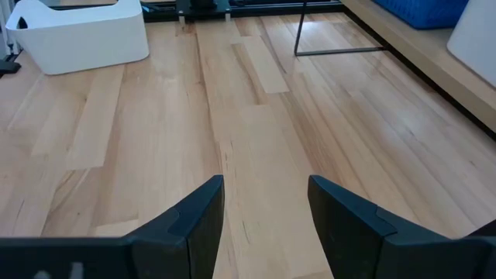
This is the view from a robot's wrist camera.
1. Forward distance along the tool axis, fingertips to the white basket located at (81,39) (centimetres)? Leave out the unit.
33.7
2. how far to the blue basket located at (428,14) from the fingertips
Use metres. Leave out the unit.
0.234
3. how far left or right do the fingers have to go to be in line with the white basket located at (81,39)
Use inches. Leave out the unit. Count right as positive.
-10.8
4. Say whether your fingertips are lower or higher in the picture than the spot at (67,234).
higher
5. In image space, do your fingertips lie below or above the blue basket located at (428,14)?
below
